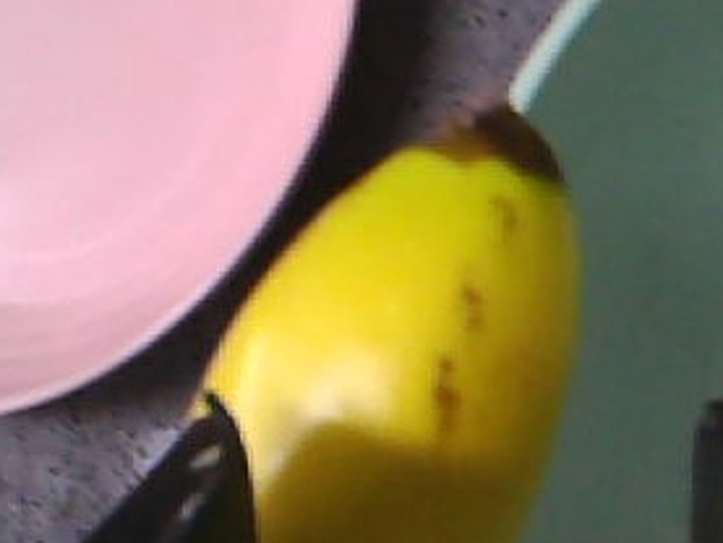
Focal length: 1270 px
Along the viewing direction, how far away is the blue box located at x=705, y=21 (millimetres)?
I can't spot any blue box.

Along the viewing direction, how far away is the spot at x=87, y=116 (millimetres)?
around 324 millimeters

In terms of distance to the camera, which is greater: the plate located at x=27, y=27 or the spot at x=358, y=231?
the plate located at x=27, y=27

